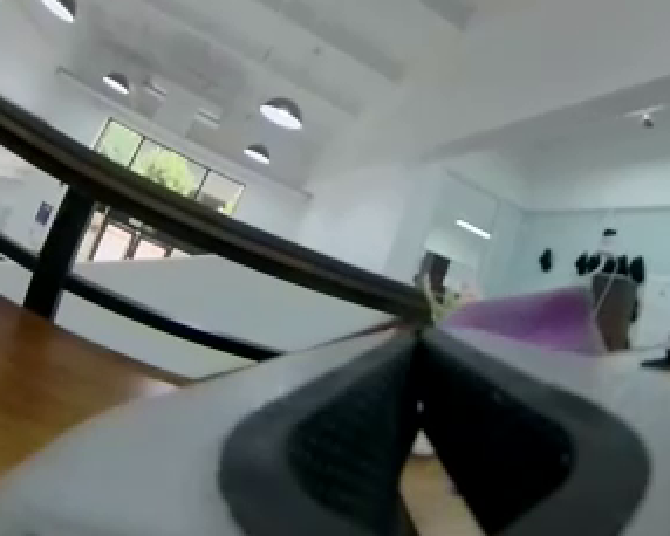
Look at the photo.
lens-to-point (605,174) distance: 11.3 feet
range to point (586,338): 0.7 feet
point (329,8) observed depth: 12.1 feet
